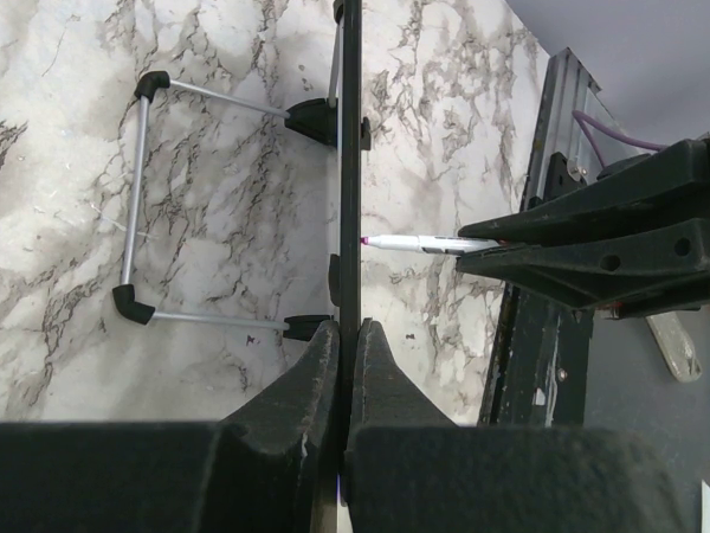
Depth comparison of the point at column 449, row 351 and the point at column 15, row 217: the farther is the point at column 449, row 351.
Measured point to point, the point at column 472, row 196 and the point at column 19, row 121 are 37.4cm apart.
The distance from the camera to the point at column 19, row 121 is 27.8cm.
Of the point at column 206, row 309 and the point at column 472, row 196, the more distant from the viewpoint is the point at column 472, row 196.
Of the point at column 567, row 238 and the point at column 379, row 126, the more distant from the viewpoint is the point at column 379, row 126.
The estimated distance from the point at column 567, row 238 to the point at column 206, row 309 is 21.1cm.
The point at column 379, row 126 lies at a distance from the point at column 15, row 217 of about 28.5cm.
